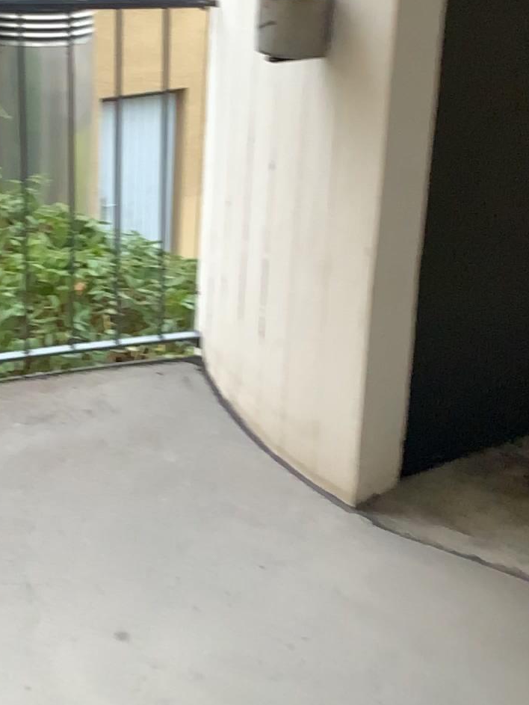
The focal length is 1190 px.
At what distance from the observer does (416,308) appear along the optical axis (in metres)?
4.82

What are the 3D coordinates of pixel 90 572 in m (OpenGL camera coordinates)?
(-0.35, -0.44, -2.48)

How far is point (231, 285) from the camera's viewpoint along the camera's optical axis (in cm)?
304

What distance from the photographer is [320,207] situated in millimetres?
2595

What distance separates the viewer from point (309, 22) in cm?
243

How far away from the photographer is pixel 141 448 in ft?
9.66

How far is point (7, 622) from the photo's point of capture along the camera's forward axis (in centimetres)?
232

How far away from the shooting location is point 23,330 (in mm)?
3248

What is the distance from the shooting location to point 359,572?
8.42 feet

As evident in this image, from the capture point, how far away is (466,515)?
9.13 feet

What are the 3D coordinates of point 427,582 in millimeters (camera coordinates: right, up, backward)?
(336, -470, -2549)

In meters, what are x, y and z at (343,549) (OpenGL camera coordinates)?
(0.17, -0.42, -2.63)

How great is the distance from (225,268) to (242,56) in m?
0.55
